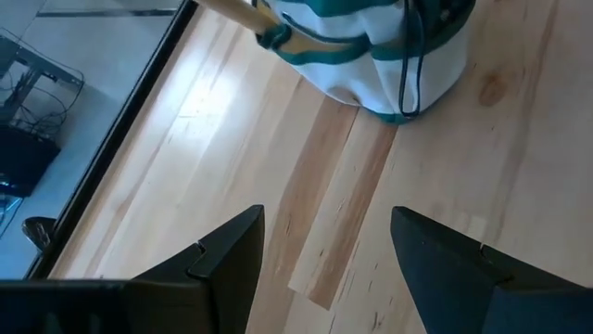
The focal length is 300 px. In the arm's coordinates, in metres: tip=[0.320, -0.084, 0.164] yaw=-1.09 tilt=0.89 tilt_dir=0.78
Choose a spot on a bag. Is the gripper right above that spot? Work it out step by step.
Bag: at (380, 54)
Going straight down, the gripper lands at: (381, 280)
Offset right in the image: about 0.030 m
Offset up in the image: about 0.122 m
Image right, in the arm's axes = (cos(yaw), sin(yaw)) = (cos(-1.09), sin(-1.09)) = (0.462, -0.887)
Image up, in the arm's axes = (-sin(yaw), cos(yaw)) = (0.887, 0.462)
Move = offset right * image right + offset up * image up = 0.030 * (0.462, -0.887) + 0.122 * (0.887, 0.462) = (0.122, 0.030) m
Goal = tip + move = (0.320, -0.084) + (0.122, 0.030) = (0.442, -0.054) m
Distance to move = sqrt(0.122^2 + 0.030^2) = 0.126 m
Lined up (within 0.02 m)? 0.126 >= 0.02, so no
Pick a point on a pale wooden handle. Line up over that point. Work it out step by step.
Pale wooden handle: at (250, 18)
Going straight down, the gripper lands at: (381, 280)
Offset right in the image: about -0.059 m
Offset up in the image: about 0.179 m
Image right, in the arm's axes = (cos(yaw), sin(yaw)) = (cos(-1.09), sin(-1.09)) = (0.462, -0.887)
Image up, in the arm's axes = (-sin(yaw), cos(yaw)) = (0.887, 0.462)
Move = offset right * image right + offset up * image up = -0.059 * (0.462, -0.887) + 0.179 * (0.887, 0.462) = (0.132, 0.135) m
Goal = tip + move = (0.320, -0.084) + (0.132, 0.135) = (0.452, 0.051) m
Distance to move = sqrt(0.132^2 + 0.135^2) = 0.189 m
Lined up before the move (within 0.02 m)? 0.189 >= 0.02, so no
